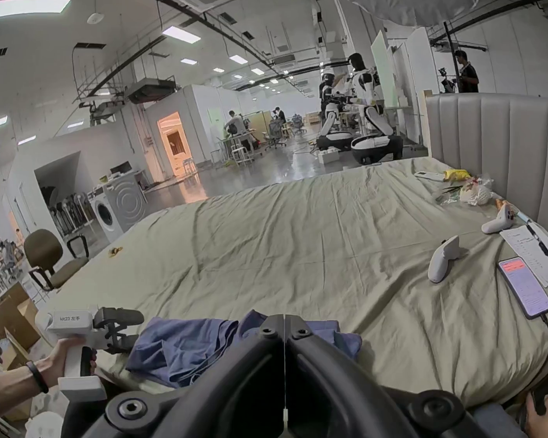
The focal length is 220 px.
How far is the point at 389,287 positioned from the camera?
385 mm

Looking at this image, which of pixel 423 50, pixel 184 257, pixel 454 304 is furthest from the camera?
pixel 423 50

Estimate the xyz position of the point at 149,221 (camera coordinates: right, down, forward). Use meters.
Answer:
(-0.832, 0.015, 1.325)

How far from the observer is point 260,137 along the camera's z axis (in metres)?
6.702

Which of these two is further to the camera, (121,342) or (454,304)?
(121,342)

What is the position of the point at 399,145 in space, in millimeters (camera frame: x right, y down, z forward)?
(1665, -1001, 2539)

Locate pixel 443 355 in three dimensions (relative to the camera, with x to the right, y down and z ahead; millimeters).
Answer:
(250, 204, 220)

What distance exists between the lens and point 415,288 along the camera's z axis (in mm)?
358

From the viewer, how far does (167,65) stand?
621.8cm

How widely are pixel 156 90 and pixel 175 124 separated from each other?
4.889ft

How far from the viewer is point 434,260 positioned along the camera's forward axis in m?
0.379

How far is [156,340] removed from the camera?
1.155ft

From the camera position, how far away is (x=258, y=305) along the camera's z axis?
44.6 cm

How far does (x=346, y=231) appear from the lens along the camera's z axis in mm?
615

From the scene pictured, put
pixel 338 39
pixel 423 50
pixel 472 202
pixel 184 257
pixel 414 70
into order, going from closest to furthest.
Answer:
pixel 472 202 → pixel 184 257 → pixel 423 50 → pixel 414 70 → pixel 338 39

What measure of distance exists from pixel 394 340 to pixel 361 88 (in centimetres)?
300.5

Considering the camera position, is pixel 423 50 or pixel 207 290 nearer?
pixel 207 290

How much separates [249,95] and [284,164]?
4399mm

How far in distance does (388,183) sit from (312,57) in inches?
313.70

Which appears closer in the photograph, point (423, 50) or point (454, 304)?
point (454, 304)

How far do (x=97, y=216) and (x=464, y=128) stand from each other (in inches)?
150.57

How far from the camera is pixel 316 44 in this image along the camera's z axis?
241.88 inches

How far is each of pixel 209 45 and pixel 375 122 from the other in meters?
6.879
